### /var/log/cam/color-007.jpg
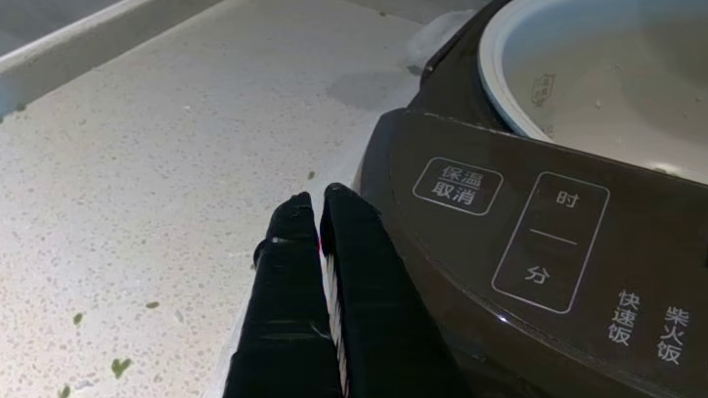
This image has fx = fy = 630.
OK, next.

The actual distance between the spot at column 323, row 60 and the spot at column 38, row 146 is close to 28.6 cm.
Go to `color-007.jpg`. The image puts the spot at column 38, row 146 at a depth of 50.5 cm.
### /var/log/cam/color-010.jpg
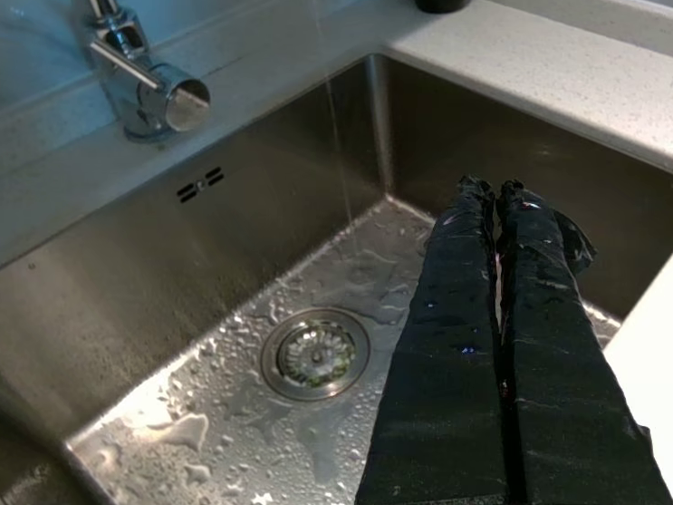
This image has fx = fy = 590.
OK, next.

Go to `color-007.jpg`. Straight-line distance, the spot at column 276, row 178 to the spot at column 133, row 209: 11.3 cm.
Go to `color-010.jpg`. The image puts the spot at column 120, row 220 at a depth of 53.5 cm.
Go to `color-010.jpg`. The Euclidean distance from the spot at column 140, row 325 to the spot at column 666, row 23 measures 60.4 cm.
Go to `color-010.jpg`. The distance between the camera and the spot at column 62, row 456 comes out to 59.8 cm.
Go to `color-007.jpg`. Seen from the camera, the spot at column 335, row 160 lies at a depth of 52.1 cm.
